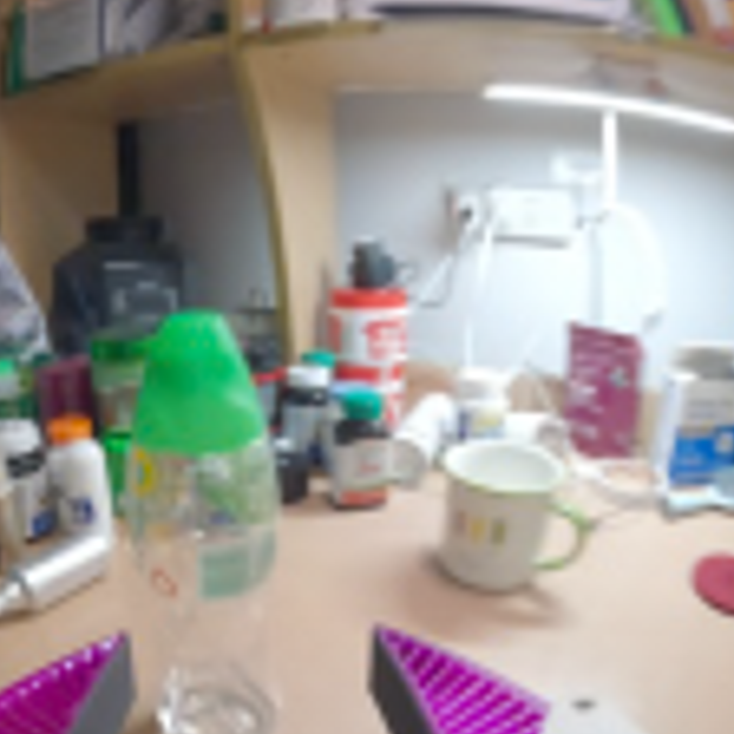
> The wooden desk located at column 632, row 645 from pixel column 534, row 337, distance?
About 564 mm, straight-line.
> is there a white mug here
yes
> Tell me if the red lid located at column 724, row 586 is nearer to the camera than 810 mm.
yes
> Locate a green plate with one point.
I can't spot any green plate.
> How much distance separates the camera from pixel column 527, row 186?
The depth is 802 mm.
